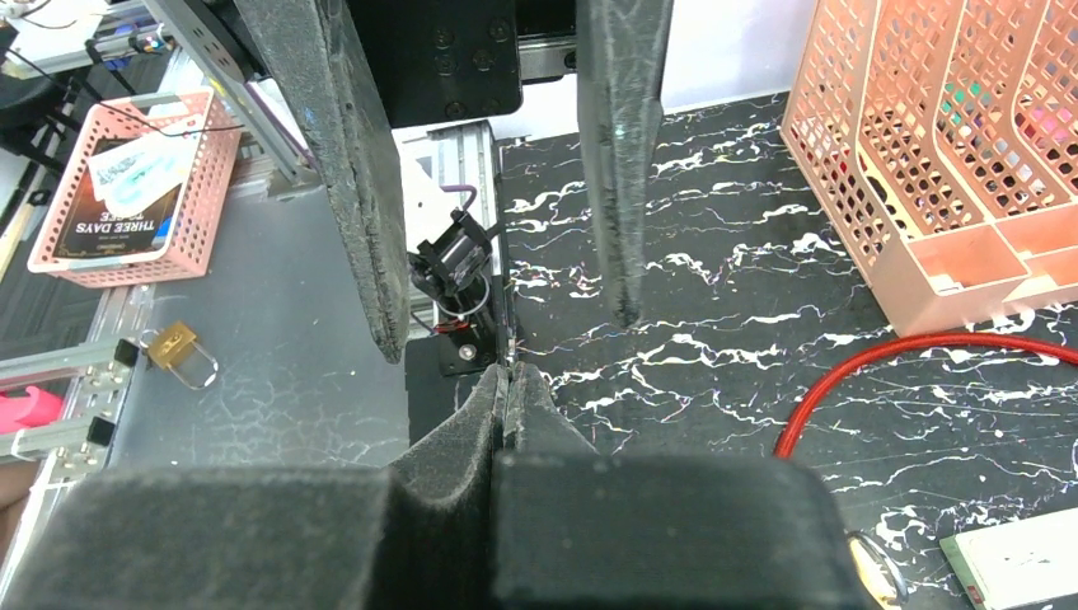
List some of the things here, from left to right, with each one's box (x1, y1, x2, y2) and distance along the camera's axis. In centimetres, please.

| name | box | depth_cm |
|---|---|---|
| pink plastic object | [0, 386, 62, 435] | 69.7 |
| pink plastic object | [28, 88, 240, 287] | 78.9 |
| brass padlock | [142, 322, 219, 389] | 70.4 |
| red cable | [773, 333, 1078, 459] | 52.9 |
| pink plastic object | [782, 0, 1078, 336] | 66.8 |

